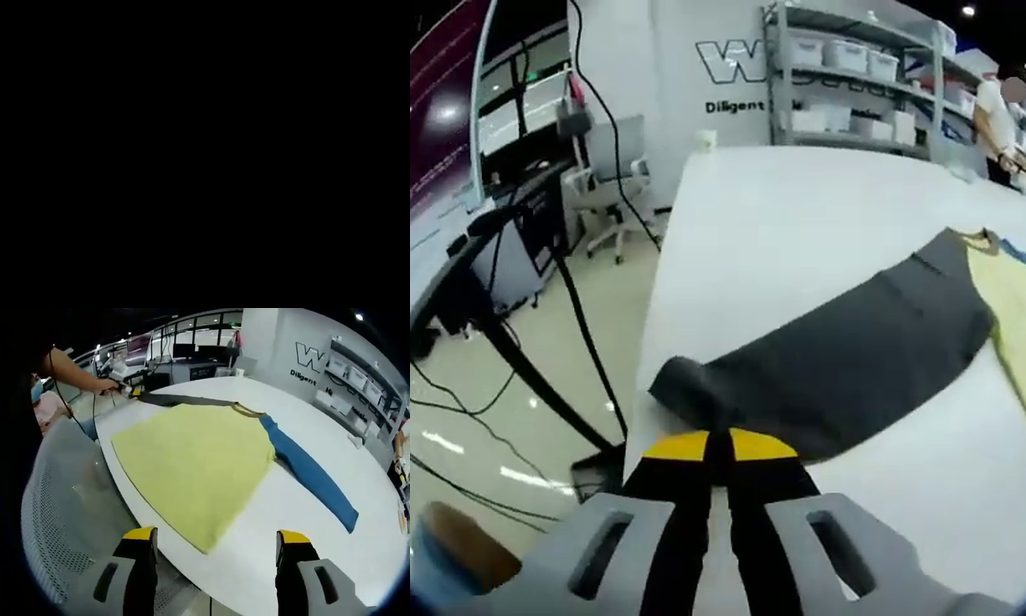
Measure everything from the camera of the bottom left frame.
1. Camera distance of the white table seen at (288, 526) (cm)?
18.9 centimetres
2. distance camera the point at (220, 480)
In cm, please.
24.0 centimetres
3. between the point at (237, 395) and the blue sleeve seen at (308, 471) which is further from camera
the point at (237, 395)
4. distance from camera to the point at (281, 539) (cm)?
8.5 centimetres
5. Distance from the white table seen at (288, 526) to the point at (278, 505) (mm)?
44 millimetres
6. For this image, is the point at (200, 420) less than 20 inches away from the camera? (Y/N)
Y
